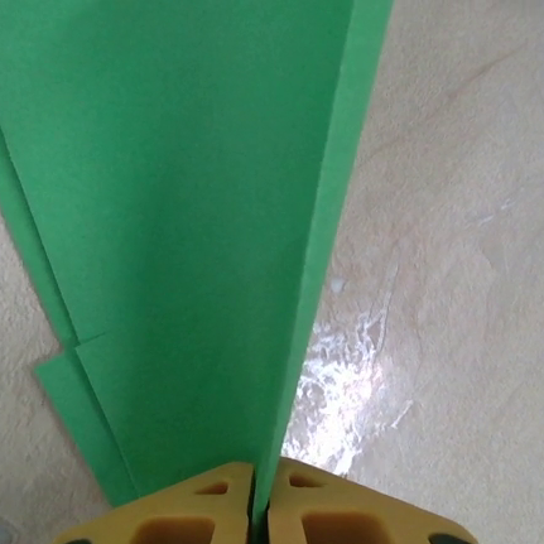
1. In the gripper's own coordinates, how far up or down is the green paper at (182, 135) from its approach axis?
5.8 centimeters up
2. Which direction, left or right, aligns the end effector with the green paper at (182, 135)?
left
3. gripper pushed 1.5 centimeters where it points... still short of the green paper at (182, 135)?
yes
